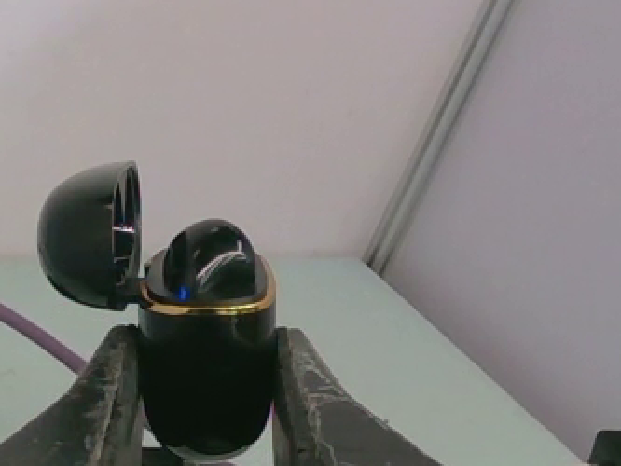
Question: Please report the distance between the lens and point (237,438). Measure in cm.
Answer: 12.9 cm or so.

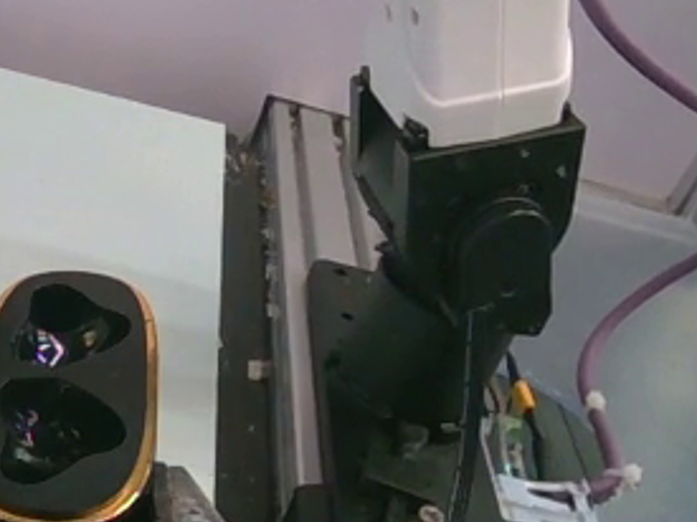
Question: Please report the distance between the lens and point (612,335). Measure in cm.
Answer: 63.1 cm or so.

